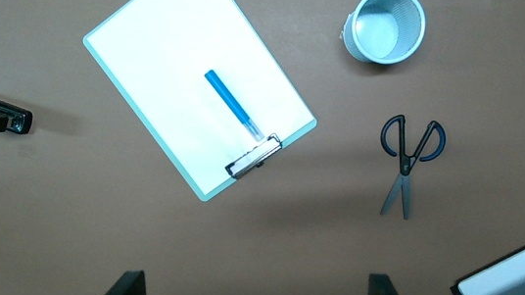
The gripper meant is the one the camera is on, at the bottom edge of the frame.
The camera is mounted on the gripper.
Where does the blue marker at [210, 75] sit laterally compared with the fingertips, in meters? No need to be exact. Reply in plain English.
Answer: The TCP must translate sideways to align with the blue marker, by 0.10 metres to the left.
Is the blue marker beyond where the jaws end up after a 0.19 metres advance along their pointing direction?
Answer: Yep
Does the hand have to go higher or lower in its camera image to point at the blue marker? Reply in plain English.
Answer: To aim directly at the blue marker, the end effector must shift, in its own camera frame, up.
